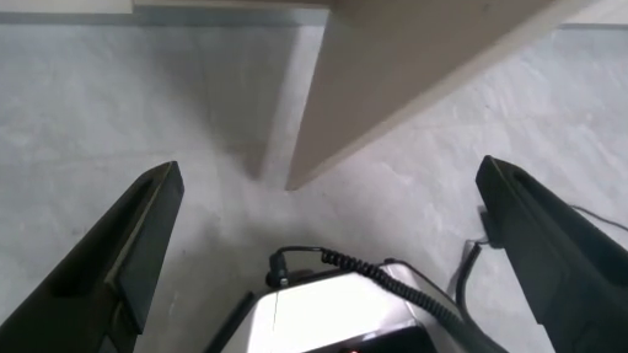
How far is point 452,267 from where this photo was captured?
89.7cm

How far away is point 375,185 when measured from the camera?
0.90 metres

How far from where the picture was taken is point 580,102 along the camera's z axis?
46.23 inches

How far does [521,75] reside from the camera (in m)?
1.13

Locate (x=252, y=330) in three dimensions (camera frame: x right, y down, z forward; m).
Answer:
(-0.081, 0.203, 0.510)

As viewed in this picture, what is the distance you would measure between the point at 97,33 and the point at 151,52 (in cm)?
10.4

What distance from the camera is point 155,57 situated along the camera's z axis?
0.79 meters

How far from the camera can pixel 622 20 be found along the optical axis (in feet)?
3.90

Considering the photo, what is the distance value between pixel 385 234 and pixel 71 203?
0.63 m

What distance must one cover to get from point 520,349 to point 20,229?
1.07 m

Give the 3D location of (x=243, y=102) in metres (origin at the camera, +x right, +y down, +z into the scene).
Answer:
(-0.150, -0.158, 0.845)

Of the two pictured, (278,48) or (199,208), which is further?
(278,48)

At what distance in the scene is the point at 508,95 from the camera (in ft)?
3.58

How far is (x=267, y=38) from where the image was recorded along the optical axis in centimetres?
88.9

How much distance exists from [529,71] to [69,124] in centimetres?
116.8

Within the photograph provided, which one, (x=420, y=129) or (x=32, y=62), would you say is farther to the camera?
(x=420, y=129)

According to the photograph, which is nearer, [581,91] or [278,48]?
[278,48]

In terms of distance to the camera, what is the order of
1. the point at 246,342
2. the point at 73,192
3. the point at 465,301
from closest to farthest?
the point at 246,342 → the point at 73,192 → the point at 465,301

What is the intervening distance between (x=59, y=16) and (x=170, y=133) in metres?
0.27

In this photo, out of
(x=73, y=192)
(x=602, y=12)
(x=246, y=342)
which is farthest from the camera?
(x=602, y=12)

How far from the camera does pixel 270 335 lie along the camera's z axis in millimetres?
513

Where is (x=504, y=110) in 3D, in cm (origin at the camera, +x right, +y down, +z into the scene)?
(51.2, -17.9, 107.5)

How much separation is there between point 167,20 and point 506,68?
2.955ft
